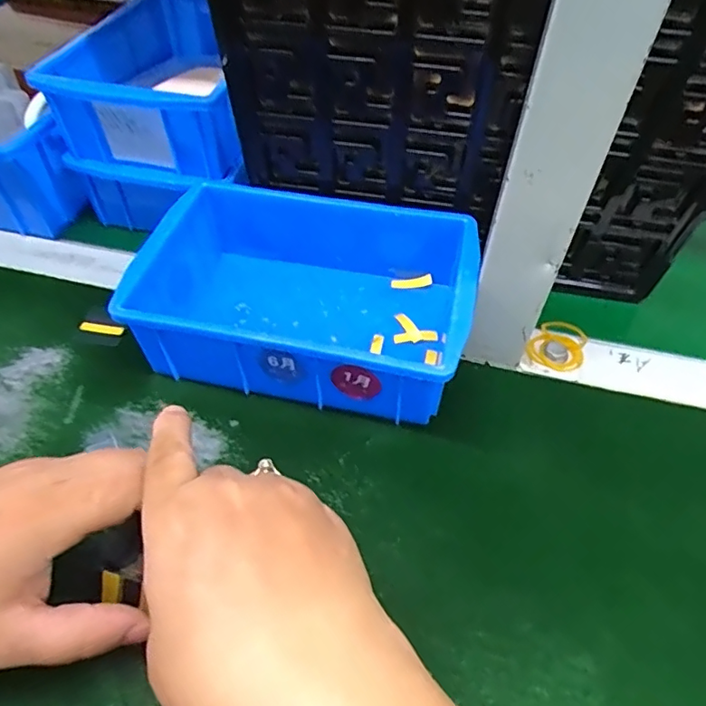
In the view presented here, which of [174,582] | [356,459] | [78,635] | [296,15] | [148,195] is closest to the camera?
[174,582]

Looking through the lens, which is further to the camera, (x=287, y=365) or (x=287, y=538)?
(x=287, y=365)

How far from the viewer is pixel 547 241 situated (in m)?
0.289

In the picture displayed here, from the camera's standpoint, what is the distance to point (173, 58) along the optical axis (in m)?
0.501

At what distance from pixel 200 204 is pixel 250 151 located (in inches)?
1.93

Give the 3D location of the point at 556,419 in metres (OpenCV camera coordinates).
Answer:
(0.130, 0.042, 0.354)

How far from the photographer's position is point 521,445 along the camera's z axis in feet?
1.128

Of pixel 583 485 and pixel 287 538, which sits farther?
pixel 583 485

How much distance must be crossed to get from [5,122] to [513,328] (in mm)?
440

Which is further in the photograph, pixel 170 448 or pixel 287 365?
pixel 287 365

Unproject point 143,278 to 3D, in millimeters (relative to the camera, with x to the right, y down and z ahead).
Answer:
(-125, -45, 331)

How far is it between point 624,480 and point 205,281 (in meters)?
0.297

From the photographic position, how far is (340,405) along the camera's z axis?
33.7 centimetres

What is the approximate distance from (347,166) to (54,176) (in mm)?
242

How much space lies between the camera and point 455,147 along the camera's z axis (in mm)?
339

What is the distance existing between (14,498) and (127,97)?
27.5 centimetres

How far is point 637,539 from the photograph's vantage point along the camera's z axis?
304 mm

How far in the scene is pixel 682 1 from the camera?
0.249m

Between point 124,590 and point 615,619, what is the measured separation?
232 mm

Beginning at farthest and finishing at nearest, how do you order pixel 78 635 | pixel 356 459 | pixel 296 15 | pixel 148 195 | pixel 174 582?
pixel 148 195
pixel 356 459
pixel 296 15
pixel 78 635
pixel 174 582

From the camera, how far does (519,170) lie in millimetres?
264

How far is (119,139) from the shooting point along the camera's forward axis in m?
0.401

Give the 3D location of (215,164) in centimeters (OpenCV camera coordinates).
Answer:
(-9.6, -13.2, 38.9)
